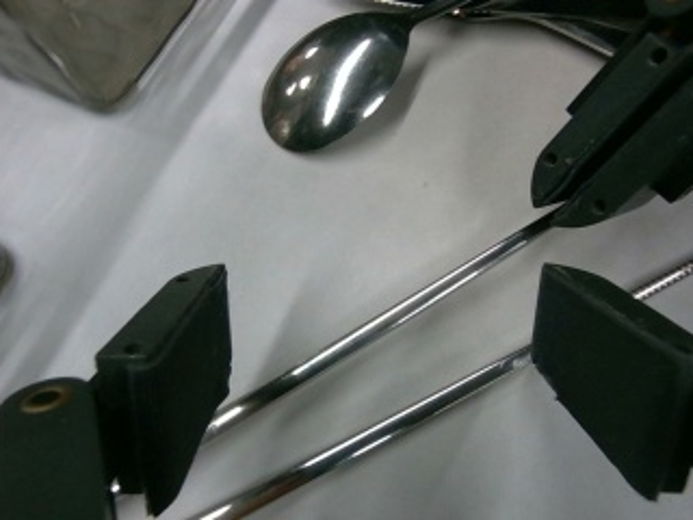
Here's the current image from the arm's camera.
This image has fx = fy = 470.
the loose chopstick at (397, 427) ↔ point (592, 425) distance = 2.0 in
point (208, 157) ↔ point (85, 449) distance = 4.3 in
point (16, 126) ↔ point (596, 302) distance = 6.9 in
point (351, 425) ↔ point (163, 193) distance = 3.4 in
